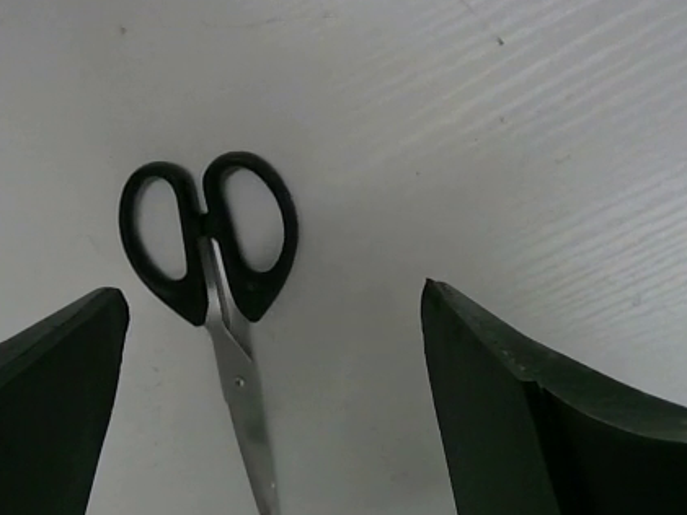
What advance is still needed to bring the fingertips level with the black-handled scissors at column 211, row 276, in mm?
I'd say 52 millimetres.
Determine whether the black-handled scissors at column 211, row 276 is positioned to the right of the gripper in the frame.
nope
